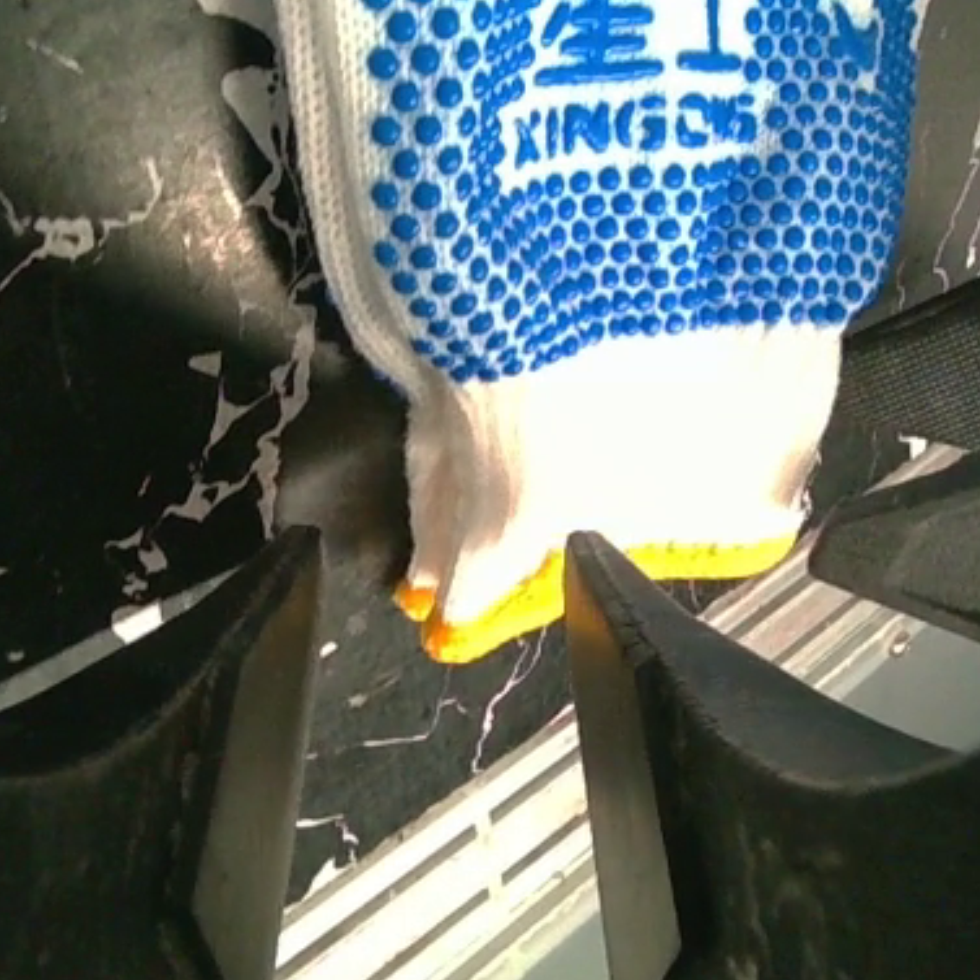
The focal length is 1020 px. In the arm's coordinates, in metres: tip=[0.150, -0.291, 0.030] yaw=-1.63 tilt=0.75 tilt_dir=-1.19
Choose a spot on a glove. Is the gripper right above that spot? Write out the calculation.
Glove: at (604, 24)
Spot straight below the gripper: (415, 528)
Offset right in the image: about 0.029 m
Offset up in the image: about 0.069 m
Image right, in the arm's axes = (cos(yaw), sin(yaw)) = (cos(-1.63), sin(-1.63)) = (-0.059, -0.998)
Image up, in the arm's axes = (-sin(yaw), cos(yaw)) = (0.998, -0.059)
Move = offset right * image right + offset up * image up = 0.029 * (-0.059, -0.998) + 0.069 * (0.998, -0.059) = (0.067, -0.033) m
Goal = tip + move = (0.150, -0.291) + (0.067, -0.033) = (0.217, -0.324) m
Distance to move = sqrt(0.067^2 + (-0.033)^2) = 0.075 m
Lined up (within 0.02 m)? 0.075 >= 0.02, so no
